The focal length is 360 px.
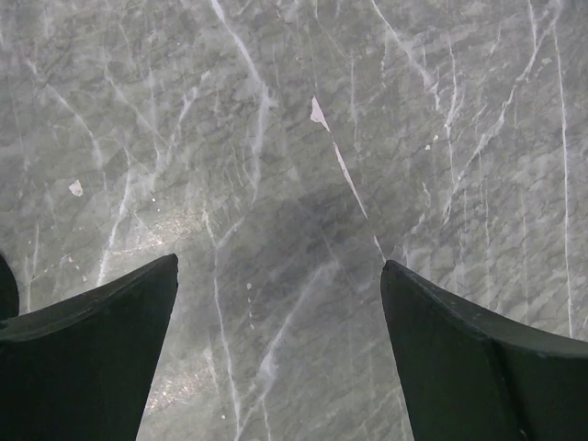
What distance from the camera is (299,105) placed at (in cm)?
26.6

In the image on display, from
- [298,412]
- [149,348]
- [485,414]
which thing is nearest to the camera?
[485,414]

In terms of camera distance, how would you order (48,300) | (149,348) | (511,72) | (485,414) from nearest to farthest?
(485,414)
(149,348)
(48,300)
(511,72)

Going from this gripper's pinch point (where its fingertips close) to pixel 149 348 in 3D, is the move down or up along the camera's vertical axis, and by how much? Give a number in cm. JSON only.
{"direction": "down", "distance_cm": 2.5}

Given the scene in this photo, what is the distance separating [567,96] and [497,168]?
9.2 centimetres

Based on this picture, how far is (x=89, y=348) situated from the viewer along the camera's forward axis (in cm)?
8.6

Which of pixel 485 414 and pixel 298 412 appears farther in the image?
pixel 298 412

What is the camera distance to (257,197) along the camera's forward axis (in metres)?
0.26

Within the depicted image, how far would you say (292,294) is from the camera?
0.26 meters

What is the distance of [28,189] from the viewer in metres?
0.24

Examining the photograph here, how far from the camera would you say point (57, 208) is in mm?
241

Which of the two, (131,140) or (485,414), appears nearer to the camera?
(485,414)

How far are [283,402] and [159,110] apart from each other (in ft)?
0.75

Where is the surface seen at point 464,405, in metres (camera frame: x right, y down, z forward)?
(0.038, 0.040, 0.078)

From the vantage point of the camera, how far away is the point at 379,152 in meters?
0.28

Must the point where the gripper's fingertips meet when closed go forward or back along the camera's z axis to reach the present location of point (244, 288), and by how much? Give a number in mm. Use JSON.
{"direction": "forward", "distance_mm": 110}

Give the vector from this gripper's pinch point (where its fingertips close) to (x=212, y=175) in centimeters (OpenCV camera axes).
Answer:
(-5.1, -5.2, 10.7)

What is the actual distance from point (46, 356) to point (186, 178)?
0.633 feet

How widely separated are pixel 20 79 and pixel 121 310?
22.6 cm

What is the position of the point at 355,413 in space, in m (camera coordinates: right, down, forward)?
(0.047, 0.145, 0.271)

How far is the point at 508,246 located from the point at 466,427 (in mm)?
254

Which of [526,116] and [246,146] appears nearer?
[246,146]

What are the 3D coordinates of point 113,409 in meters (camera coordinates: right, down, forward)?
(-0.049, 0.051, 0.097)

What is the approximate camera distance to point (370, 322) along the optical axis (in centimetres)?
27.3

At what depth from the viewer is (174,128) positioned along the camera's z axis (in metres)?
0.25

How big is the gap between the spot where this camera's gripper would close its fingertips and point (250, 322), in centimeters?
12.6

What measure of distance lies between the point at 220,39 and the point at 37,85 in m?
0.13
